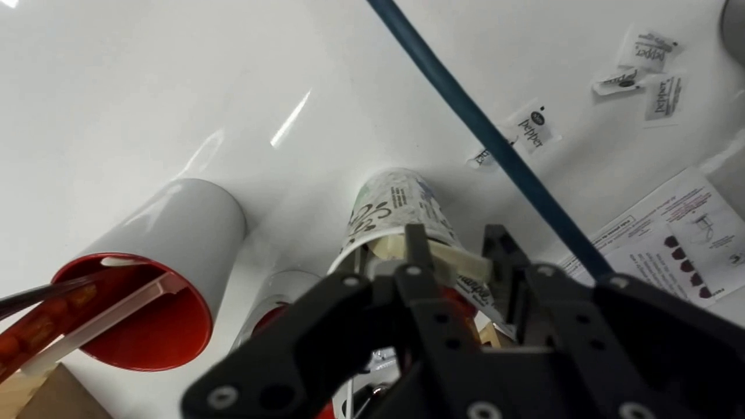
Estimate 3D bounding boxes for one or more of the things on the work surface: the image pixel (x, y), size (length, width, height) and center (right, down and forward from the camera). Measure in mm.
1. white and red cup: [193, 230]; [87, 81, 112]; [-132, 34, 294] mm

